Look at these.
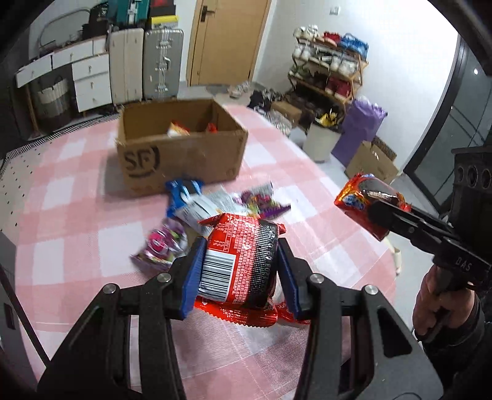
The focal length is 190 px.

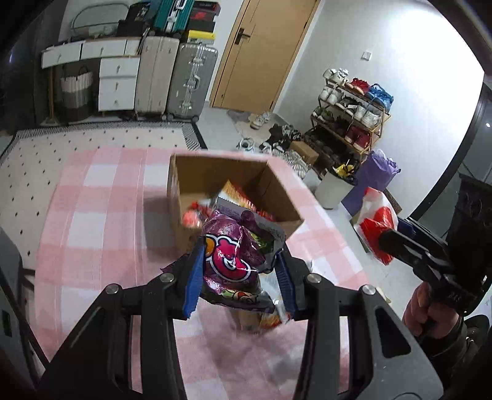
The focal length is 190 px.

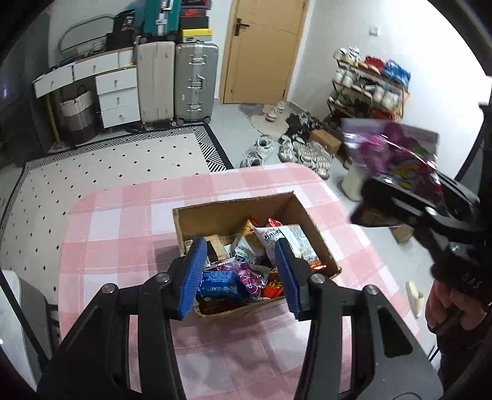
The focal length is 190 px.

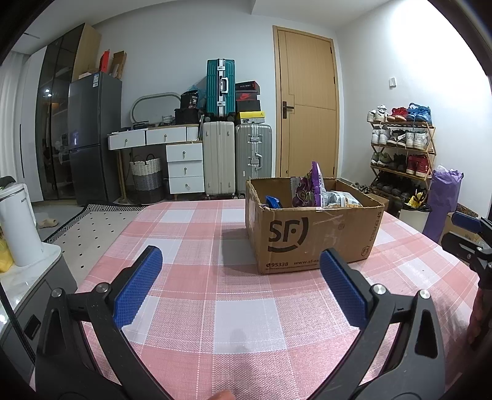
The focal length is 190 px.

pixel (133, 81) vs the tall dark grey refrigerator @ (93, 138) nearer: the tall dark grey refrigerator @ (93, 138)
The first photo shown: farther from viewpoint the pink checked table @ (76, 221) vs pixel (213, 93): pixel (213, 93)
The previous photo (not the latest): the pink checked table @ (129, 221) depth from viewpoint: 40.9cm
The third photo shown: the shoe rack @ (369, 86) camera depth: 142.3cm
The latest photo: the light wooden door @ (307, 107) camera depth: 239.3cm
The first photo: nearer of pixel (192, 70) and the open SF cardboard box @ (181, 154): the open SF cardboard box @ (181, 154)
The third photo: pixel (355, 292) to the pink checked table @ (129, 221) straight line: 47.3cm
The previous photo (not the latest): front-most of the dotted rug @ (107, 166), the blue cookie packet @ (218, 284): the blue cookie packet
